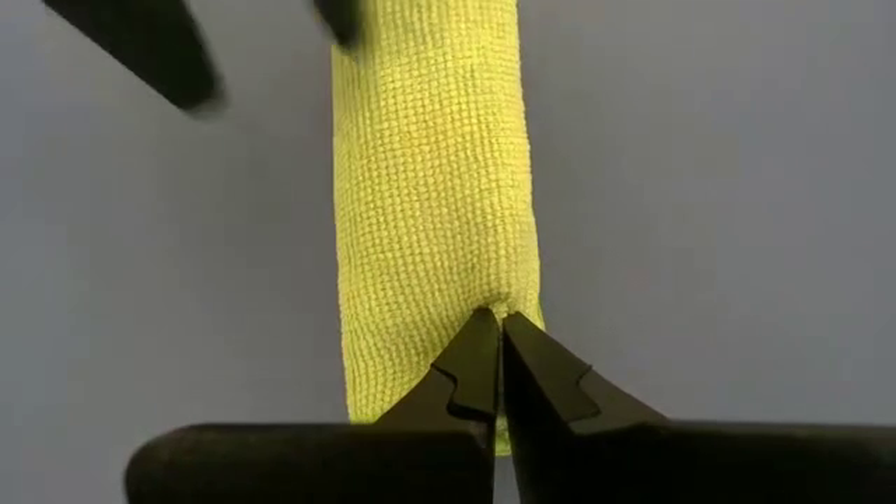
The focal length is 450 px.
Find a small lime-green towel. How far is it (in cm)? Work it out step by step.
Pixel: (437, 240)
Opposite edges: (337, 212), (531, 203)
Apparent size = √((531 − 337)² + (212 − 203)²) = 194 px
Physical size ≈ 4.7 cm
Distance = focal length × physical size ÷ apparent size = 450 × 4.7 ÷ 194 = 10.9 cm
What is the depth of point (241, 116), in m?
0.173
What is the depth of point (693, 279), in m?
0.121
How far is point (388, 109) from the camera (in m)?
0.104
